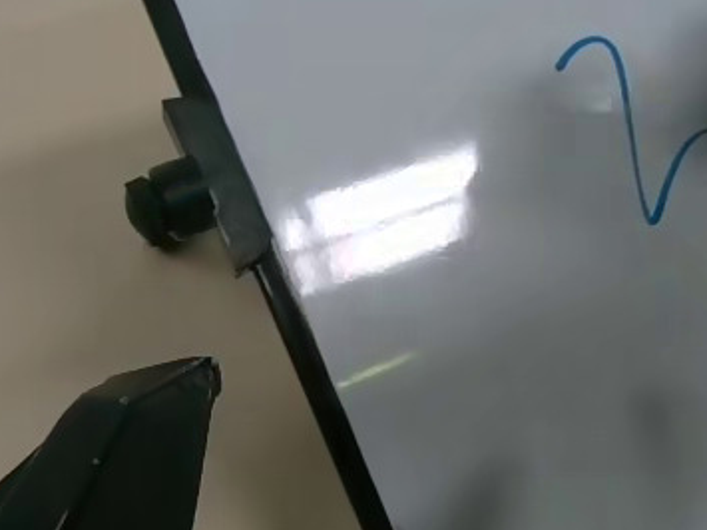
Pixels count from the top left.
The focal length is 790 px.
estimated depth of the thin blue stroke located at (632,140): 17.0cm
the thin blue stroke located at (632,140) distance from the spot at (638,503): 7.8cm
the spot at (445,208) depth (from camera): 15.7cm
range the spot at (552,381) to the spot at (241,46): 8.9cm
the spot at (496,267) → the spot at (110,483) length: 10.2cm
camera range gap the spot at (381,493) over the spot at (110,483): 7.3cm
